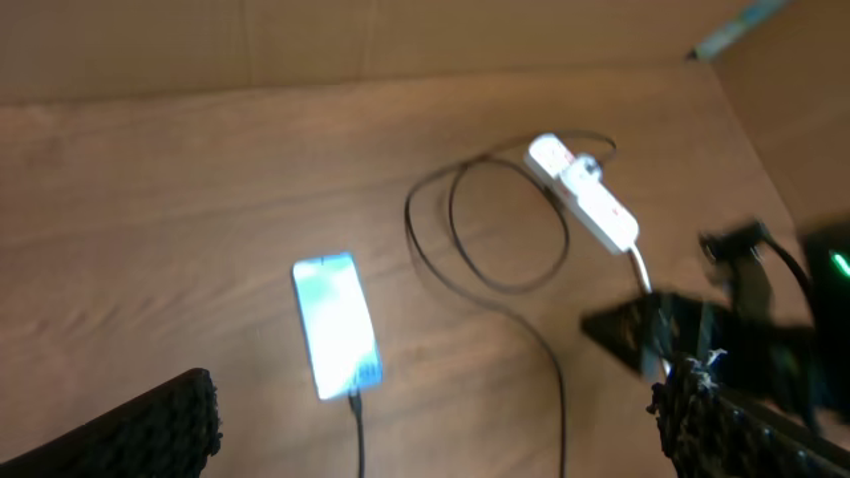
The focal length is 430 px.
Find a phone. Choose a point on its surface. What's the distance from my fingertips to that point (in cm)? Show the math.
Where the fingertips would meet: pixel (422, 392), depth ≈ 9.5 cm
Phone: pixel (347, 365), depth ≈ 49.2 cm
Forward = object depth - fingertip depth = 49.2 - 9.5 = 39.7 cm
Right of the fingertips ≈ -8.9 cm
Down from the fingertips ≈ 11.0 cm
Total distance = √(forward² + right² + down²) = √(39.7² + (-8.9)² + 11.0²) = 42.1 cm
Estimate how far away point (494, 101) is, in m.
0.68
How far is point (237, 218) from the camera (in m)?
0.52
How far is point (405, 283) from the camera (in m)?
0.55
